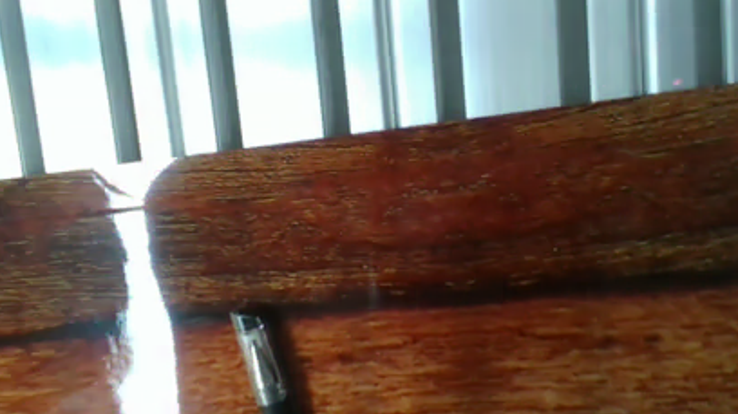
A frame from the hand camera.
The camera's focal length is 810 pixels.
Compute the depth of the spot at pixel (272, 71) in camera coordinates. It's 0.284 m away.
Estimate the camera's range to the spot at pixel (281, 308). About 0.294 m.
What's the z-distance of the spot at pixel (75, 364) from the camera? Its depth is about 0.317 m.
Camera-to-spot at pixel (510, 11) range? 0.264 m or so.
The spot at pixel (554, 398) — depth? The spot at pixel (554, 398) sits about 0.276 m away.
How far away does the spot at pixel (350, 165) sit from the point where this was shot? Somewhere near 0.281 m.
